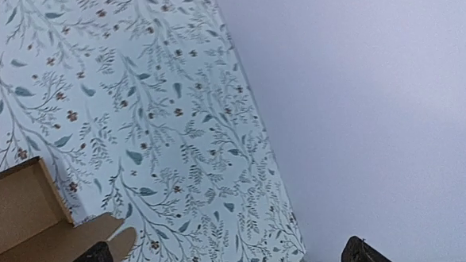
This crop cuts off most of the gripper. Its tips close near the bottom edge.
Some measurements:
Side offset from my fingertips to the box at x=25, y=239? Answer in inches. Left: 10.5 inches.
Forward gap along the gripper's axis between gripper tips and the box at x=25, y=239? Answer in inches. Around 4.6 inches.
Gripper-frame vertical error to the box at x=25, y=239? Answer in inches. Down: 6.7 inches.
